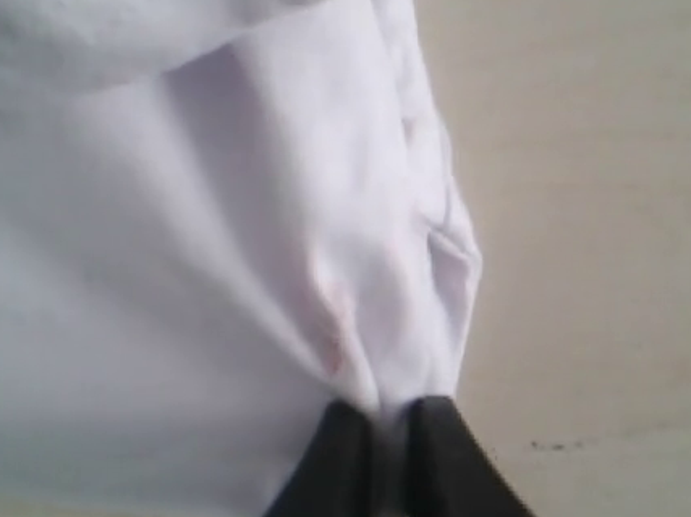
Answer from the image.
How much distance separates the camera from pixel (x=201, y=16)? 13.1 cm
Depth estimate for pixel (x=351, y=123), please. 13.1 cm
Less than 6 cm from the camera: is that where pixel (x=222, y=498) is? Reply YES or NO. NO
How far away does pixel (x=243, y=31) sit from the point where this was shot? 13.0 cm
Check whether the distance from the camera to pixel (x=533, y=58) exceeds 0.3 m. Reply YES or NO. NO
